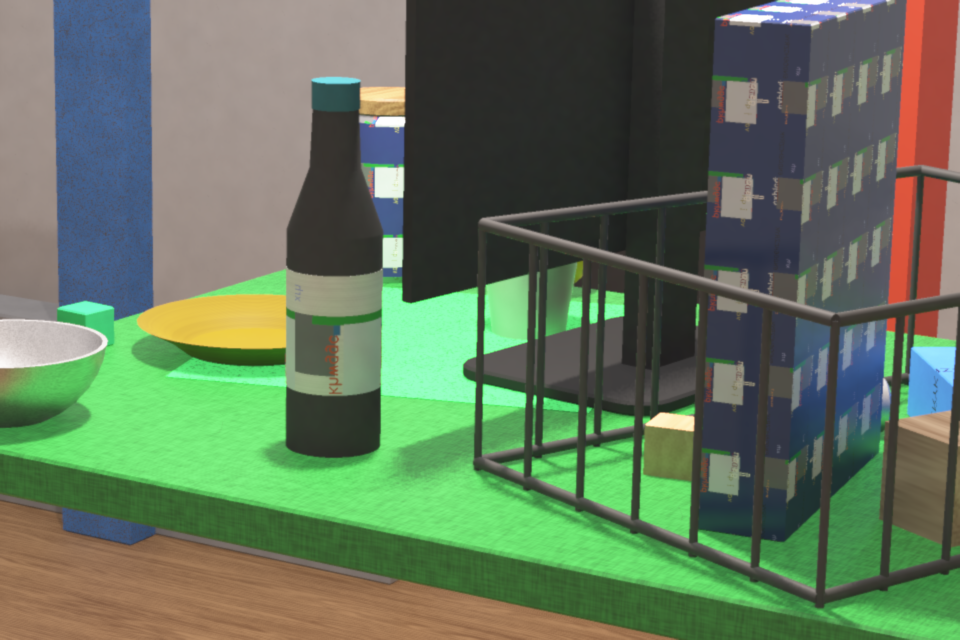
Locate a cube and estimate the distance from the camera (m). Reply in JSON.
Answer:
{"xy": [669, 446], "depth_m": 1.483}

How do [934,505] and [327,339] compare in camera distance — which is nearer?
[934,505]

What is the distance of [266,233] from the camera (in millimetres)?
4905

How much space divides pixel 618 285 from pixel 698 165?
7.736 ft

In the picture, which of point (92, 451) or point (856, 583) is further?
point (92, 451)

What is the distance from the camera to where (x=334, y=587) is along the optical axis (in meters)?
3.497

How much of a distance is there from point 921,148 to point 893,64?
1.577 metres

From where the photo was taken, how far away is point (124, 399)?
1637 millimetres

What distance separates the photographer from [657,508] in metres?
1.428

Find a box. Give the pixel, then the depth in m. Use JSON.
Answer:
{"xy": [798, 245], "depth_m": 1.331}

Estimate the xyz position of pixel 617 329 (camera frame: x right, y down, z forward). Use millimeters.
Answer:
(102, 7, 1819)

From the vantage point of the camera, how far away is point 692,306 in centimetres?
173.2

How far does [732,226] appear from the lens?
1.344m

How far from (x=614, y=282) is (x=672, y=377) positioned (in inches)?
94.01

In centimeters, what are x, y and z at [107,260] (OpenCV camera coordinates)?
(-54.5, -8.7, 357.2)

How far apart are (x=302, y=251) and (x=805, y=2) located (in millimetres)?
338

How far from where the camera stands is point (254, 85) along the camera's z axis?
4.850 metres

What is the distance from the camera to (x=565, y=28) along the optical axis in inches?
63.18

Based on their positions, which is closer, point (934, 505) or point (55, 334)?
point (934, 505)
